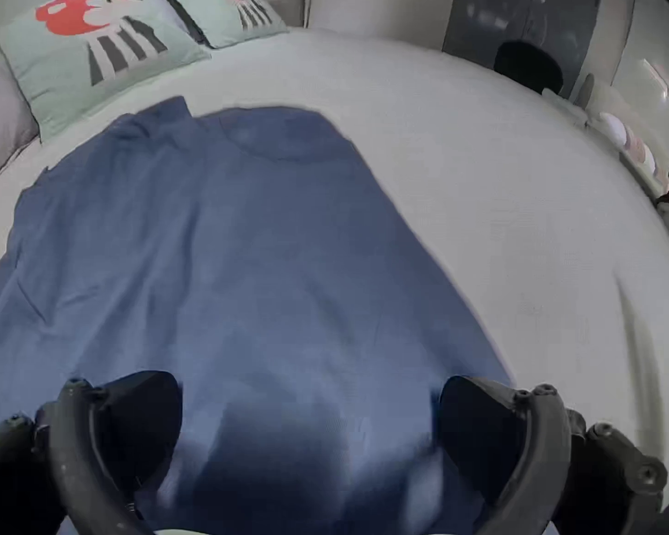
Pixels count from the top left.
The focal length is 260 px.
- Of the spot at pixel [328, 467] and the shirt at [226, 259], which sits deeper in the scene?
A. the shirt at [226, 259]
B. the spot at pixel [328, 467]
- A. the shirt at [226, 259]
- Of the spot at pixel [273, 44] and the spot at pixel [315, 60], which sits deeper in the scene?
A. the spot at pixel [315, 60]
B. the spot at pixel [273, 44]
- B. the spot at pixel [273, 44]
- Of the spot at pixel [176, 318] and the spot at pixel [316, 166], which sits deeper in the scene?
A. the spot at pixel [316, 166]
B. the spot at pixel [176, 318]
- A. the spot at pixel [316, 166]
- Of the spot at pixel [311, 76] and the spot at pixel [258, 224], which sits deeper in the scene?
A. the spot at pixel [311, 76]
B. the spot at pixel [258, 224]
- A. the spot at pixel [311, 76]
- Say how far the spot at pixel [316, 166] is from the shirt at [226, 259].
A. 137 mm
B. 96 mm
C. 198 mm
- B. 96 mm
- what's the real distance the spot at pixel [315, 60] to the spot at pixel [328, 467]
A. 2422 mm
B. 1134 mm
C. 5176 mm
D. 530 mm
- D. 530 mm
